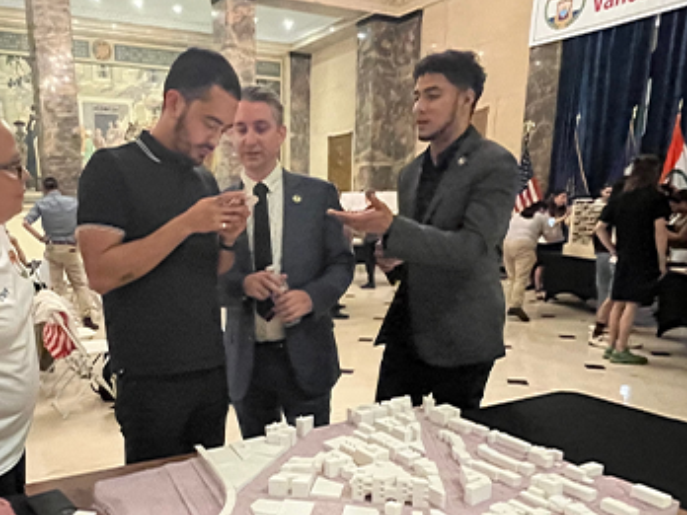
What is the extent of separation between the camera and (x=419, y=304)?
188 centimetres

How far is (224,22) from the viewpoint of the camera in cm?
1006

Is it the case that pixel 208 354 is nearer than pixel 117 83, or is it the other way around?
pixel 208 354

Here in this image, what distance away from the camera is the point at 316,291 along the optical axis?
1.88 metres

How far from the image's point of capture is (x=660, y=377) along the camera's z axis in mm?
4947

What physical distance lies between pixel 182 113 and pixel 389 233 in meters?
0.67

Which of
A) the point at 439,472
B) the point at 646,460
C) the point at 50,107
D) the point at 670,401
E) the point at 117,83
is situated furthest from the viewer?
the point at 117,83

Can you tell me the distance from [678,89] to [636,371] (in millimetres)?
5149

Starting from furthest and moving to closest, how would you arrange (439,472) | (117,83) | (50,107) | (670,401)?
(117,83)
(50,107)
(670,401)
(439,472)

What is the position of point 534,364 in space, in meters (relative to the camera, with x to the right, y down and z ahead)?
(1.63, 0.96, 5.28)

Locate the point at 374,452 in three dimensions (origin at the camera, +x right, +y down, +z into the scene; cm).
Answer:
(6, 41, 117)

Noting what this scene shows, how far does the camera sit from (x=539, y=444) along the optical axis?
1394 mm

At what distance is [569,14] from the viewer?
914 cm

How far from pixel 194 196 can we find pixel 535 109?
377 inches

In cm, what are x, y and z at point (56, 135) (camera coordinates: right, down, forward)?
(-450, -192, 844)

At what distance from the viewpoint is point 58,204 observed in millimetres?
6053

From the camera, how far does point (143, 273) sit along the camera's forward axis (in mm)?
1285

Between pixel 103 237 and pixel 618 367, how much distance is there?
5.00 meters

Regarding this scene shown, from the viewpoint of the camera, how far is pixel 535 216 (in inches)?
292

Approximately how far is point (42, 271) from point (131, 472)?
6011 mm

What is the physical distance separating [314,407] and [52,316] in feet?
7.87

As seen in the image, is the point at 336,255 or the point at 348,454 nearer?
the point at 348,454

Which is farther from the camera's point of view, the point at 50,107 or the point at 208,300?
the point at 50,107
